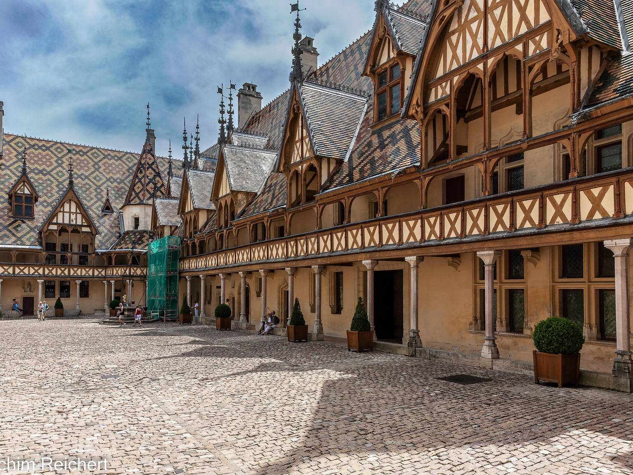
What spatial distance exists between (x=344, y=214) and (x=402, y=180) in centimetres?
465

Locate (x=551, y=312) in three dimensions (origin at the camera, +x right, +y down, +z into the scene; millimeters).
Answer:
(5944, 1904, 13420)

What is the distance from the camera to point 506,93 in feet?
49.2

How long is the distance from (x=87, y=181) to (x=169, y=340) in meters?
35.0

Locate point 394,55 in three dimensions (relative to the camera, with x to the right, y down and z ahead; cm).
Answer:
(282, -656, 1900)

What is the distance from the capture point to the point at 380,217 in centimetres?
1659

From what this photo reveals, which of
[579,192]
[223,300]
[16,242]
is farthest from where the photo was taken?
[16,242]

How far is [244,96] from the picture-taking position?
140 ft

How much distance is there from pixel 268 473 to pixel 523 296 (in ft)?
36.0

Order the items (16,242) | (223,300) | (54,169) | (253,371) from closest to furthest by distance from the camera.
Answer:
(253,371) → (223,300) → (16,242) → (54,169)

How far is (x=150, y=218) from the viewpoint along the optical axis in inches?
1855

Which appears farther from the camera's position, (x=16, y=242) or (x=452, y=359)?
(x=16, y=242)

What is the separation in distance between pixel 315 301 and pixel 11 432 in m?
14.2

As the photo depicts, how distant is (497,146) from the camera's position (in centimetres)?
1433

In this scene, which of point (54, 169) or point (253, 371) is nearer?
point (253, 371)

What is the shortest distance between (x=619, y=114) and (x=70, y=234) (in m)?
43.5

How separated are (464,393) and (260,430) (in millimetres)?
4228

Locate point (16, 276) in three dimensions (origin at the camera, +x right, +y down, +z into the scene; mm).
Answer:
(-23445, 3073, 40659)

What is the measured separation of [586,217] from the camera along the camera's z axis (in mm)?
10524

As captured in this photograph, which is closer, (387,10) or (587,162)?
(587,162)

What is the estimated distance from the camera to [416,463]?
19.8ft

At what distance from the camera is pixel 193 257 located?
3497 cm

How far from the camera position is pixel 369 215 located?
65.5 feet
